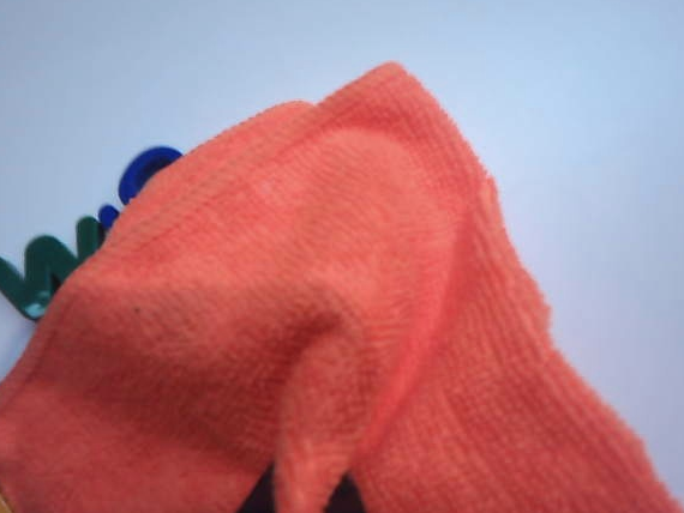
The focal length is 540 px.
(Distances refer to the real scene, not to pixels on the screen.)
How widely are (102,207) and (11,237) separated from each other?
0.026 meters

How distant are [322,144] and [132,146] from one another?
77 millimetres

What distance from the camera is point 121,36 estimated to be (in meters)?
0.182

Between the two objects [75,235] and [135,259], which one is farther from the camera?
[75,235]

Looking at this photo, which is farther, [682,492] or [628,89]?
[628,89]

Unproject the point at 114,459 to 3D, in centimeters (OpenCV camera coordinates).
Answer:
(-4.7, 4.2, 11.6)

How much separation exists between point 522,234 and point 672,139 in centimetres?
6.0

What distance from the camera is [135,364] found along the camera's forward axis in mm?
106

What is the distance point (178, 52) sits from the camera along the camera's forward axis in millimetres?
180

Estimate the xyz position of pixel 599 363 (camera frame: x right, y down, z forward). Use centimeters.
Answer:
(7.0, 2.9, 14.6)

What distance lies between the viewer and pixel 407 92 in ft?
0.403

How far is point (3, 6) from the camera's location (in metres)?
0.187

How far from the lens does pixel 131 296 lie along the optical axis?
0.108 m

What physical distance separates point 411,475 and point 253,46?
0.144 meters

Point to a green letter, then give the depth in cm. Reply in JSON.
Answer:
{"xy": [41, 271], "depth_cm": 15.5}

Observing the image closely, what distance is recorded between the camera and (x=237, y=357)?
100 mm

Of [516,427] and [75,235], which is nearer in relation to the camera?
[516,427]

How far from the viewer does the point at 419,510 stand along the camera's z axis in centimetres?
9.3
